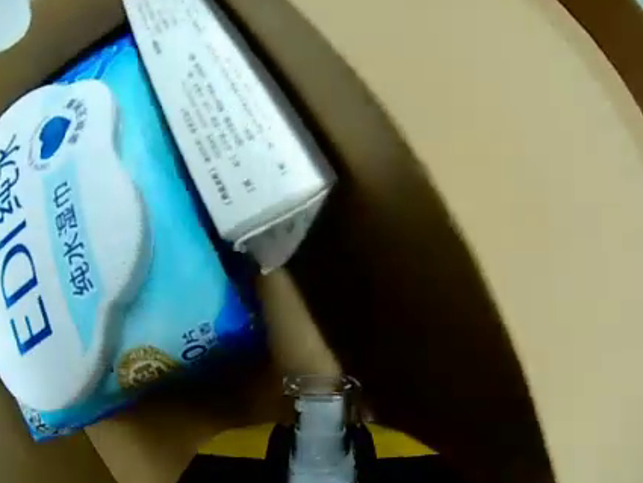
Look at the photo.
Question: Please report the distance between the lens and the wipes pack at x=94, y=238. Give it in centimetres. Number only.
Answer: 6.4

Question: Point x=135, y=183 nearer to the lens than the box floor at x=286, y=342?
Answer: Yes

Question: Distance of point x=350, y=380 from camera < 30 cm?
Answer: Yes

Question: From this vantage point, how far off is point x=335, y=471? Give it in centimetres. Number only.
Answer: 8.7

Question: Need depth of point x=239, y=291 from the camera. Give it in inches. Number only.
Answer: 3.2

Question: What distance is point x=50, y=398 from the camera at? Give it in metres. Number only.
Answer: 0.054

